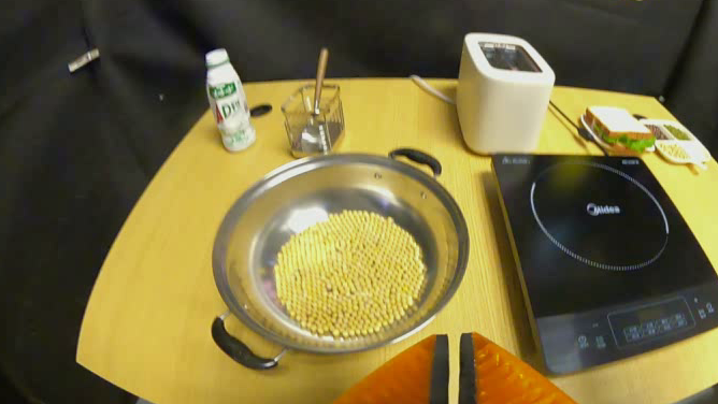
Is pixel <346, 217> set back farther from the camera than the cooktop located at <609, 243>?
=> Yes
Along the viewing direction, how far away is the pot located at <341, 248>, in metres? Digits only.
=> 0.432
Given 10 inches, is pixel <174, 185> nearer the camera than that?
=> No
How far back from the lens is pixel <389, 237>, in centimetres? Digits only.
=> 43.6
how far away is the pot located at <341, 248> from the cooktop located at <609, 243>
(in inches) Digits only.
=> 12.7
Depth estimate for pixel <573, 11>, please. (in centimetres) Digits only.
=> 65.6
